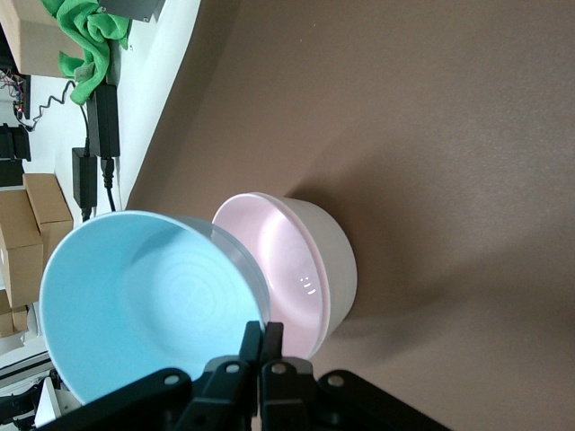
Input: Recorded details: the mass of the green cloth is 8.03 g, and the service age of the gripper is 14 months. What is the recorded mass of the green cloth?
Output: 8.03 g
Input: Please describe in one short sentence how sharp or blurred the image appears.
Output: The image is reasonably sharp overall, without pronounced motion blur.
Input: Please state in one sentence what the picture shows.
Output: A black gripper is positioned near a light blue bowl and a pale pink bowl on a brown surface, with cardboard boxes, black electrical equipment and a green cloth off to one side.
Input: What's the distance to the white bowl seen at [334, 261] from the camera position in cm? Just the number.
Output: 21
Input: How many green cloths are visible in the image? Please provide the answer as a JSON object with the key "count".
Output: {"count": 1}
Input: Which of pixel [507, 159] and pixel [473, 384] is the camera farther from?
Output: pixel [473, 384]
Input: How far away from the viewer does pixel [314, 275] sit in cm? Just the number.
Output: 26
